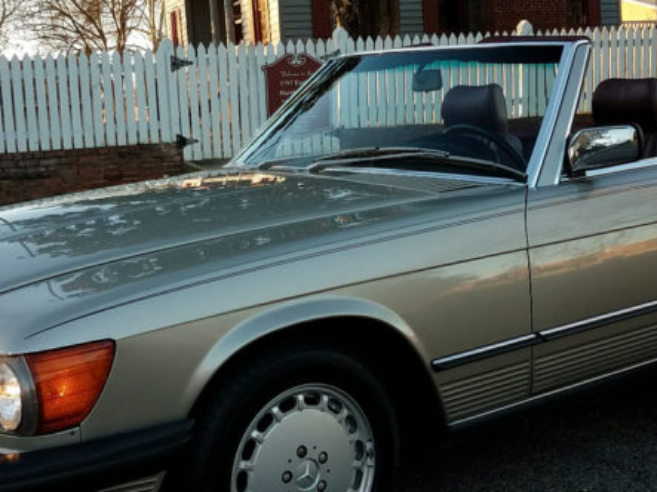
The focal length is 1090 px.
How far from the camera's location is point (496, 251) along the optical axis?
3354mm

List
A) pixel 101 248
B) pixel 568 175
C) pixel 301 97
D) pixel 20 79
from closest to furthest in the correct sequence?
pixel 101 248 < pixel 568 175 < pixel 301 97 < pixel 20 79

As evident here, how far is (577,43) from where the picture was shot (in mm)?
3935

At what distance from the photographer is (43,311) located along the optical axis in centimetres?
258

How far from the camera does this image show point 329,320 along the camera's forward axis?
9.75ft

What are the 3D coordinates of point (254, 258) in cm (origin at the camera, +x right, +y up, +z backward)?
(-20, -3, -290)

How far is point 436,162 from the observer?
389 cm

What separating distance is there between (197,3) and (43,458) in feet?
105

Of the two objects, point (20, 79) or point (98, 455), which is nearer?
point (98, 455)

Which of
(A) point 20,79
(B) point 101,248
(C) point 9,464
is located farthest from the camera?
(A) point 20,79

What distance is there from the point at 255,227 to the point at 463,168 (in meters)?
0.93

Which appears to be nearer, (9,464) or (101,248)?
(9,464)

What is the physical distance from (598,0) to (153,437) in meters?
24.8

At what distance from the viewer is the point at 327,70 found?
180 inches

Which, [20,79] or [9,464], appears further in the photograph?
[20,79]

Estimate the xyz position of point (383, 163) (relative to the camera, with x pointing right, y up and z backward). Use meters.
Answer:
(0.20, 0.30, -4.01)

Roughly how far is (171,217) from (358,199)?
1.95 feet

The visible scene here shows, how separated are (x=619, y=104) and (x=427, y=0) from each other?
20.4m

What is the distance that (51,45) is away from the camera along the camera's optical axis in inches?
1718

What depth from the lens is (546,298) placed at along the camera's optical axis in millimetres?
3488

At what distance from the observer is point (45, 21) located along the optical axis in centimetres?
4364

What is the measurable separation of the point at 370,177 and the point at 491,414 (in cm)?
97

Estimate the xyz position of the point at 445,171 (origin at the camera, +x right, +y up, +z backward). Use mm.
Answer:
(410, 261, -3832)
